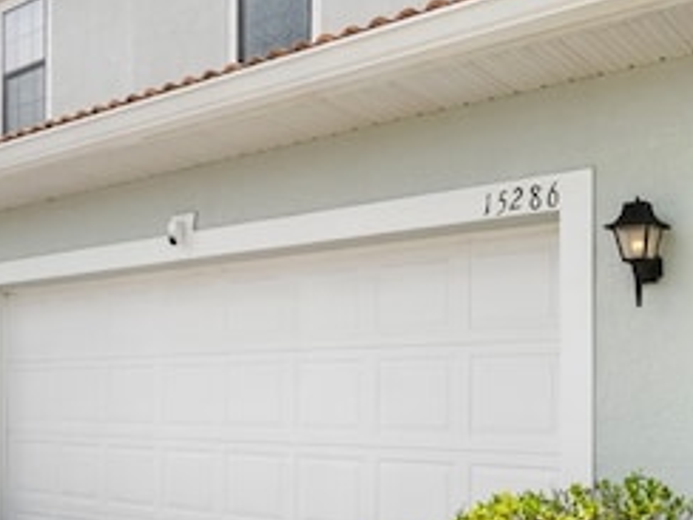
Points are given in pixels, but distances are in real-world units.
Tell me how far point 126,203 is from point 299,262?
1.65m

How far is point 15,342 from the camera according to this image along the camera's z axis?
25.1 feet

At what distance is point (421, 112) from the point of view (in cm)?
464

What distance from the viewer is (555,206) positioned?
4.02 meters

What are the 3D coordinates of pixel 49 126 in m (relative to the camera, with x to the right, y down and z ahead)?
(-1.91, -0.83, 6.09)

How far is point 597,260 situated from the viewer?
3.81m

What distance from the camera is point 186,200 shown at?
19.7 ft

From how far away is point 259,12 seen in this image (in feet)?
25.3

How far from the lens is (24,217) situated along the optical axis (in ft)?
24.1

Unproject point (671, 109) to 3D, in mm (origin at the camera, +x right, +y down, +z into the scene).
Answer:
(1528, -698, 3676)

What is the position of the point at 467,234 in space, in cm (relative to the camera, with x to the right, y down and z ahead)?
(72, -13, 461)

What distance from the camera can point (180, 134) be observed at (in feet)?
17.8

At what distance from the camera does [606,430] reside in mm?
3662
